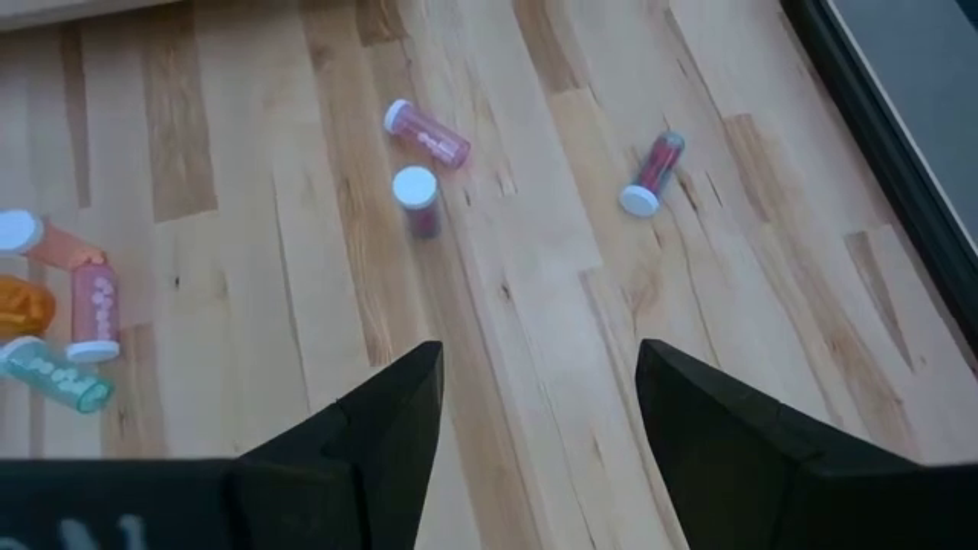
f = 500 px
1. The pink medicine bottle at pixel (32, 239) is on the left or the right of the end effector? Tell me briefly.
left
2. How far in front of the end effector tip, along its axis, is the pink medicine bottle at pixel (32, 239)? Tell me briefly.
Around 18.5 centimetres forward.
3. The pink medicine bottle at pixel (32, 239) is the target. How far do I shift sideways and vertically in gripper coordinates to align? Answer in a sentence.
It's 28.9 centimetres left and 2.5 centimetres down in the gripper's frame.
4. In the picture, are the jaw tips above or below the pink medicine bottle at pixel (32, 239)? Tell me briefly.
In the picture, the jaw tips are below the pink medicine bottle at pixel (32, 239).
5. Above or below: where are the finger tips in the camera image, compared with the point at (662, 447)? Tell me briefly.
The finger tips appear above the point at (662, 447) in the camera image.
